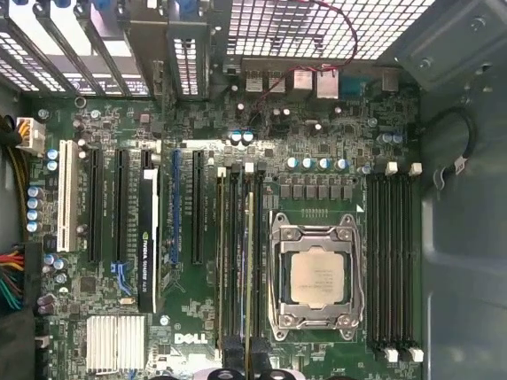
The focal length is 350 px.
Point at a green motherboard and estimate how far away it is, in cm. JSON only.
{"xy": [224, 182], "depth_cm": 28.3}
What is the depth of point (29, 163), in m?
0.277
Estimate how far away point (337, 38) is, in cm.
22.9
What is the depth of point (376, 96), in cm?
28.3
